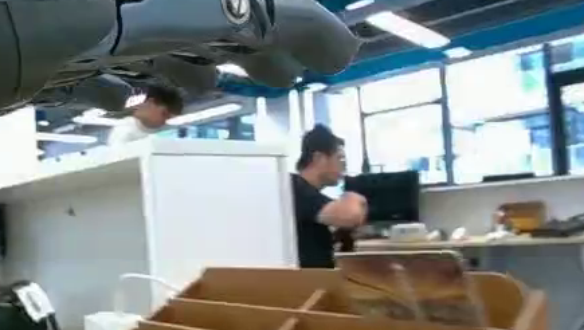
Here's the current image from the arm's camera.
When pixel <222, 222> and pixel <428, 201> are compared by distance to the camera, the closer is pixel <222, 222>.
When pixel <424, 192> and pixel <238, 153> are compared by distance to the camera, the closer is pixel <238, 153>.
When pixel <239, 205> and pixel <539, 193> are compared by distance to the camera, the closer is pixel <239, 205>.
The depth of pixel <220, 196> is 57cm.
